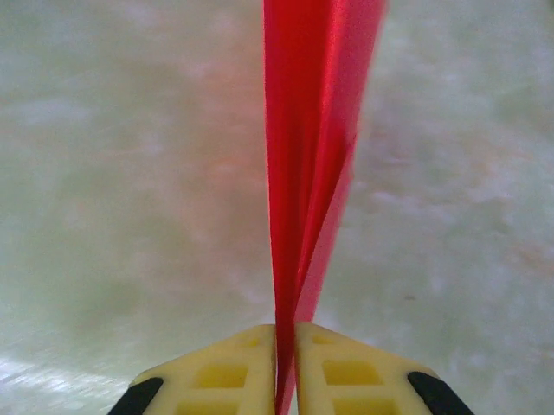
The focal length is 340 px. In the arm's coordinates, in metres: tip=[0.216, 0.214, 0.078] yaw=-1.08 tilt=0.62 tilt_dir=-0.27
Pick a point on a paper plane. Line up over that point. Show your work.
Paper plane: at (316, 148)
Going straight down, the gripper lands at: (218, 288)
Offset right in the picture ~ 0.056 m
Offset up in the picture ~ 0.068 m
Picture right, in the arm's axes = (cos(yaw), sin(yaw)) = (cos(-1.08), sin(-1.08)) = (0.471, -0.882)
Picture up, in the arm's axes = (-sin(yaw), cos(yaw)) = (0.882, 0.471)
Move = offset right * picture right + offset up * picture up = 0.056 * (0.471, -0.882) + 0.068 * (0.882, 0.471) = (0.086, -0.017) m
New position = tip + move = (0.216, 0.214) + (0.086, -0.017) = (0.302, 0.197) m
Length of the move = sqrt(0.086**2 + (-0.017)**2) = 0.088 m
Lined up before the move (within 0.02 m)? 0.088 >= 0.02, so no
